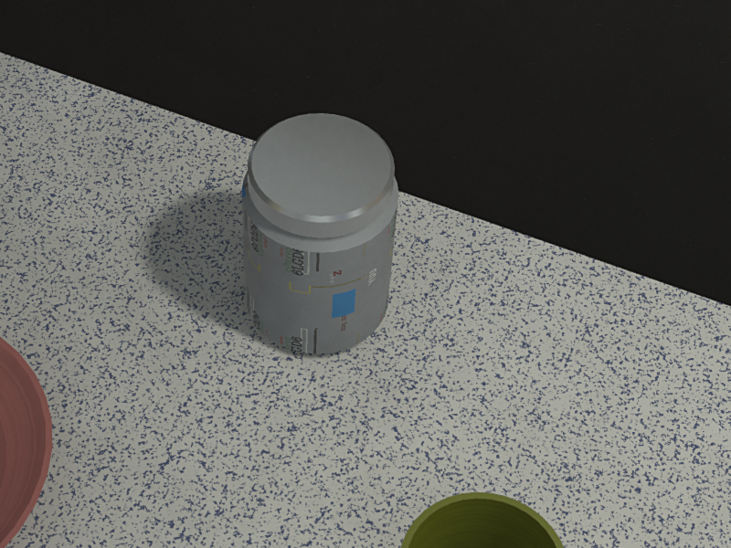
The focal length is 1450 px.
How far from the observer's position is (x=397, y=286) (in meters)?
0.770

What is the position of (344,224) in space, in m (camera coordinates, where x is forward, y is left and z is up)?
(0.661, 0.010, 0.023)

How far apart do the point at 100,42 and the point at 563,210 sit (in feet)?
1.439

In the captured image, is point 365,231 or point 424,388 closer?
point 365,231

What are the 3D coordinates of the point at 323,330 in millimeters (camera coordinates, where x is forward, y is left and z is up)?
(718, 21, -28)

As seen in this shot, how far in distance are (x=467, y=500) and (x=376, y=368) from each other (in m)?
0.155

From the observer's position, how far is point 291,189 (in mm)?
666

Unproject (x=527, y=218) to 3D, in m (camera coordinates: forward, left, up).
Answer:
(1.236, -0.139, 0.047)

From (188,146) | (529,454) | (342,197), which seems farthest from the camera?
(188,146)

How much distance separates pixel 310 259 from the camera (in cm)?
67.4

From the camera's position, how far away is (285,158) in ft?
2.223

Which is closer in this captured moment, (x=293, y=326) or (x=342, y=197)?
(x=342, y=197)

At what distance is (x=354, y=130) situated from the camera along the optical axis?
691 mm

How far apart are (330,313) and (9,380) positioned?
0.158 m

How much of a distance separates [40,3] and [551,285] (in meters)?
0.687

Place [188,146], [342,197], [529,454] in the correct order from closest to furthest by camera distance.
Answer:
1. [342,197]
2. [529,454]
3. [188,146]

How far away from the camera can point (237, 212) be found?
0.797 m

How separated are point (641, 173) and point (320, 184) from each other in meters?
0.533

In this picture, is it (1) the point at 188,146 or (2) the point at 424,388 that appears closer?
(2) the point at 424,388

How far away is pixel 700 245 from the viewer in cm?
117.5

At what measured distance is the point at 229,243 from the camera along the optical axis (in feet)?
2.569

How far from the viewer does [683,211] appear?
1.155 metres

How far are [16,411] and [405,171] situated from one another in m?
0.617
